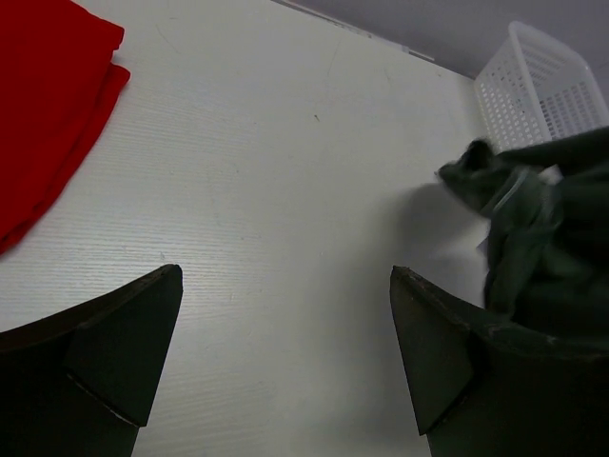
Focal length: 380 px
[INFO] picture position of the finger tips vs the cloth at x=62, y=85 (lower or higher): Lower
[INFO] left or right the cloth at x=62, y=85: Left
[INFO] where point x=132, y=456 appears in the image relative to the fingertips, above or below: Below
